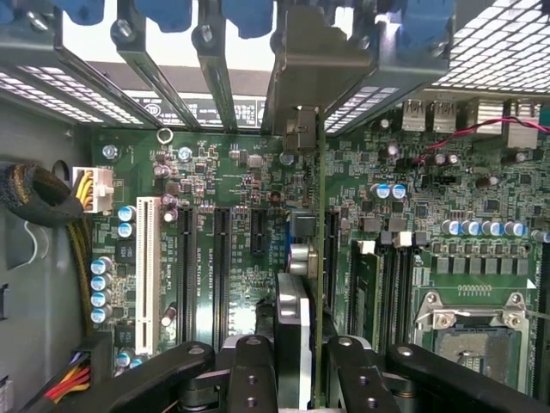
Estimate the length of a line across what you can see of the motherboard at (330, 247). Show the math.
True size ≈ 27.4 cm
Opposite edges: (93, 236), (542, 257)
Size in the image = √((542 − 93)² + (257 − 236)²) = 449 px
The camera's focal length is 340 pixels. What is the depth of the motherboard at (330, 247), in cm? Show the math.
Distance = focal length × true size / size in the image = 340 × 27.4 / 449 = 20.7 cm
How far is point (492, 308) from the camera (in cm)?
20.9
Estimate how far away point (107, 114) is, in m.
0.157
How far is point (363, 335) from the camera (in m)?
0.191
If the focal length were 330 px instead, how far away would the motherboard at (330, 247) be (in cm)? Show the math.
Distance = focal length × true size / size in the image = 330 × 27.4 / 449 = 20.1 cm
